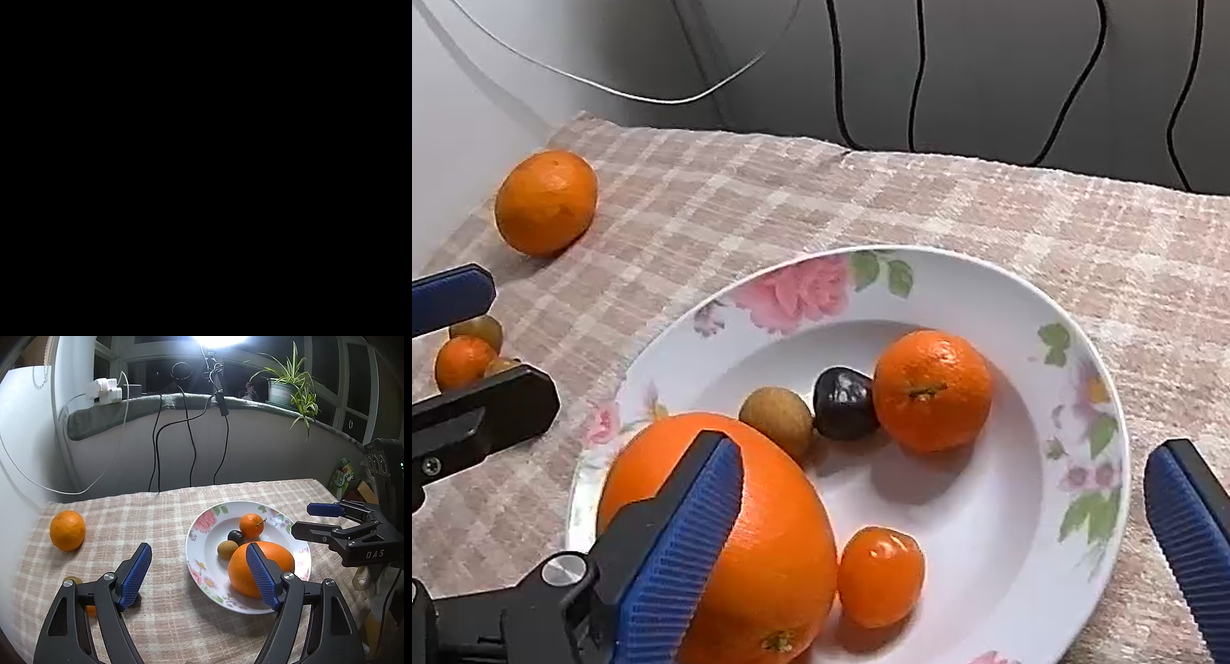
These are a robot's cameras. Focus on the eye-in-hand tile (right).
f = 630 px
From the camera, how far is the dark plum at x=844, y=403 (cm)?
20.4 cm

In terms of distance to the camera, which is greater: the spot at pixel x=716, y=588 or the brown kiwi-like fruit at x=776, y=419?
the brown kiwi-like fruit at x=776, y=419

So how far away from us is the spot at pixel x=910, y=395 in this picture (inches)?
7.2 in

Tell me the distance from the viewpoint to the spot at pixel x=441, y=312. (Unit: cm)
19.8 cm

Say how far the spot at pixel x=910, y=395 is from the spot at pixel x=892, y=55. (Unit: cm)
35.5 cm

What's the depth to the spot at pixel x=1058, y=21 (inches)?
13.8 in

